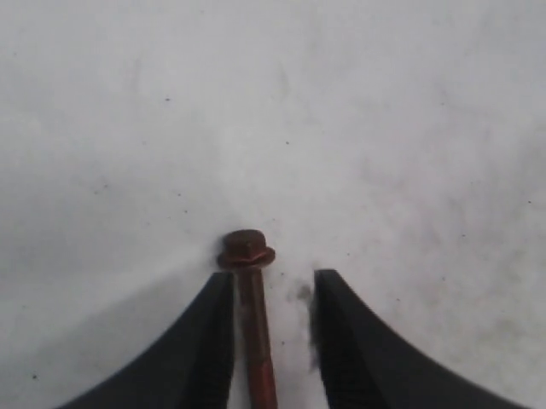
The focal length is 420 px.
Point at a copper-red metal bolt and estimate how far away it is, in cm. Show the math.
Pixel: (247, 253)
Edge pixels: (246, 230), (247, 378)
Size in the image = √((247 - 246)² + (378 - 230)²) = 148 px
Real size ≈ 5.4 cm
Distance from the camera = focal length · real size / size in the image = 420 · 5.4 / 148 = 15.3 cm
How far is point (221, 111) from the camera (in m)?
0.149
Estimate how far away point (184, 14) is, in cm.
14.3
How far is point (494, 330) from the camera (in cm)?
19.1
